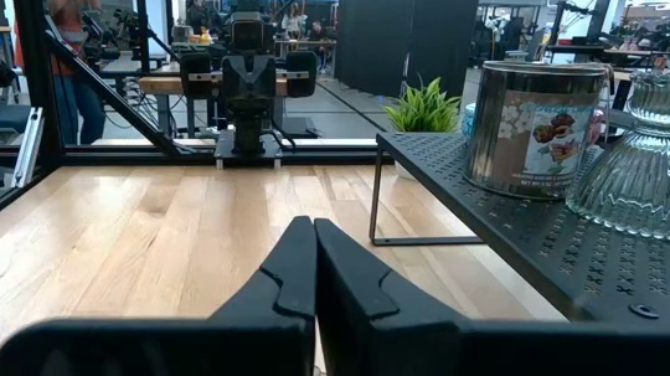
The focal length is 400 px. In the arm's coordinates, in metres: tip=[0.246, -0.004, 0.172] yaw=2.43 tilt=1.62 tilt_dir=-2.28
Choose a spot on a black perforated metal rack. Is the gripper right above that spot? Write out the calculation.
Black perforated metal rack: at (594, 268)
Going straight down, the gripper lands: below the picture
Error right in the picture ~ 0.149 m
Error up in the picture ~ 0.078 m
Picture right, in the arm's axes = (cos(yaw), sin(yaw)) = (cos(2.43), sin(2.43)) = (-0.757, 0.653)
Picture up, in the arm's axes = (-sin(yaw), cos(yaw)) = (-0.653, -0.757)
Move = error right * picture right + error up * picture up = 0.149 * (-0.757, 0.653) + 0.078 * (-0.653, -0.757) = (-0.164, 0.038) m
Target = tip + move = (0.246, -0.004) + (-0.164, 0.038) = (0.082, 0.034) m
Distance to move = sqrt((-0.164)**2 + 0.038**2) = 0.168 m
Lined up (within 0.02 m)? 0.168 >= 0.02, so no
